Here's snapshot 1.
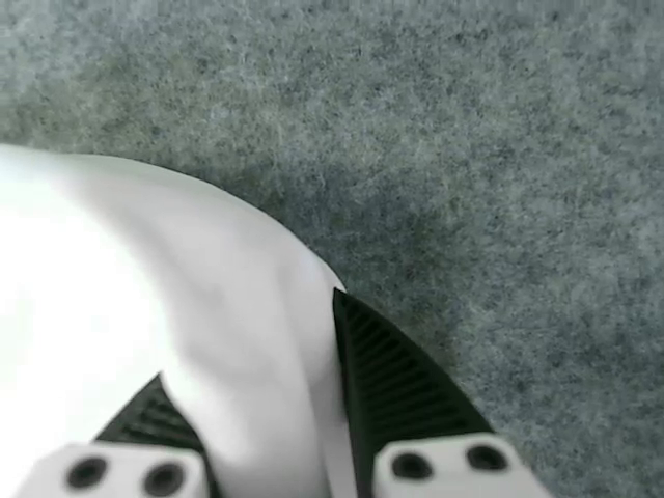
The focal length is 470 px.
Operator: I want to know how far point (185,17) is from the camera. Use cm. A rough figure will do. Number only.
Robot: 14
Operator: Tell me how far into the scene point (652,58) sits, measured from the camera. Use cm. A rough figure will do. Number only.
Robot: 13
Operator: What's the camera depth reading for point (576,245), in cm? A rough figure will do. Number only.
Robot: 14
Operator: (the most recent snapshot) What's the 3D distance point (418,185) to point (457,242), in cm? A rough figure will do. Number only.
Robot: 2
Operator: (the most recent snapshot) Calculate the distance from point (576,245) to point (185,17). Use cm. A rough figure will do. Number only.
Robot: 13
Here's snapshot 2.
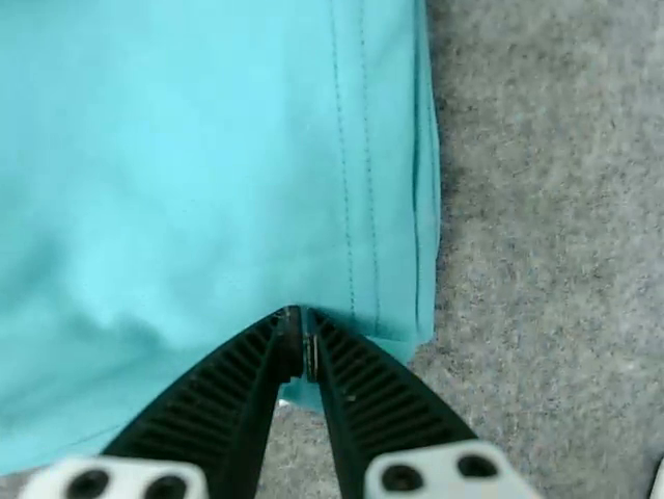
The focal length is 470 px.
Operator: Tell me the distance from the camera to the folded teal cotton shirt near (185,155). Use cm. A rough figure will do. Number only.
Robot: 14
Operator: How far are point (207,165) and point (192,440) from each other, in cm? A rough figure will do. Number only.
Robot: 8
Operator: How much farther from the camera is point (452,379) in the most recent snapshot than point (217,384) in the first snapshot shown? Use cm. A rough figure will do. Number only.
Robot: 9
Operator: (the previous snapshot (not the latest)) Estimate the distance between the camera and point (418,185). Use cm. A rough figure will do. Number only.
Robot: 14
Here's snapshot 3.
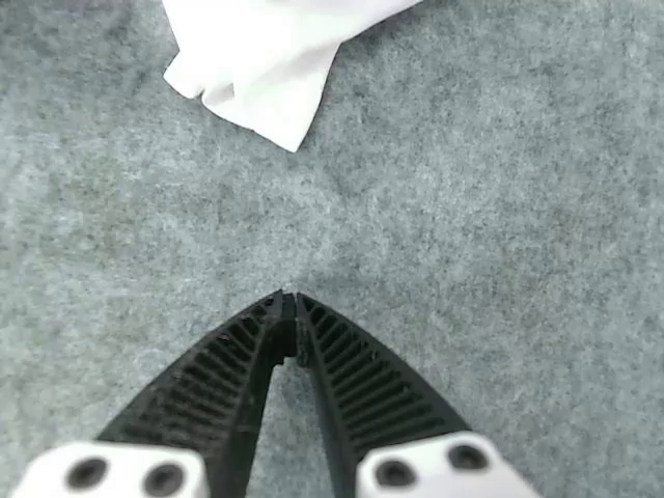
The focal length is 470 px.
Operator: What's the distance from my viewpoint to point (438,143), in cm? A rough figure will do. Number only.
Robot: 13
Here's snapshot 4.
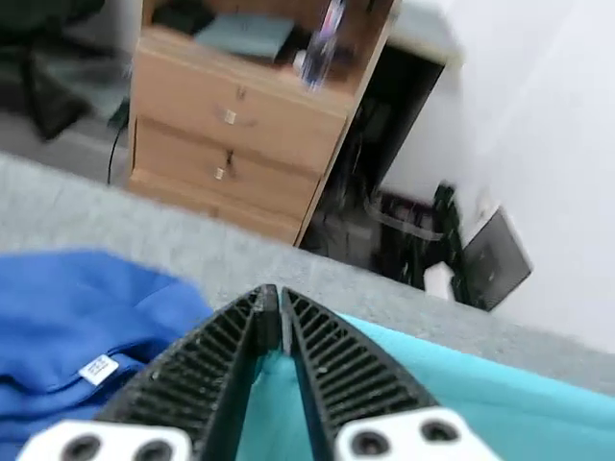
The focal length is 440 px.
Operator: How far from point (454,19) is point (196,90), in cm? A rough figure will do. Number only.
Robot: 81
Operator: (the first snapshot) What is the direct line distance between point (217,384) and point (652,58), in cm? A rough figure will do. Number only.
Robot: 14
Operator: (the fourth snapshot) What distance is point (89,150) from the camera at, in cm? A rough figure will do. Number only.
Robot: 147
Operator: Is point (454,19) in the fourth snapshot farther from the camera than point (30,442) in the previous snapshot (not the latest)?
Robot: yes
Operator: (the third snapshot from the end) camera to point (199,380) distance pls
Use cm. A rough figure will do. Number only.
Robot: 10
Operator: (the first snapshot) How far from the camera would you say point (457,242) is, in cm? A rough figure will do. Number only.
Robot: 14
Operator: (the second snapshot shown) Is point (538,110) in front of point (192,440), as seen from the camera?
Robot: no
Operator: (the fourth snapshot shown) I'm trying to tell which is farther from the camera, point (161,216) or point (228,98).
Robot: point (228,98)
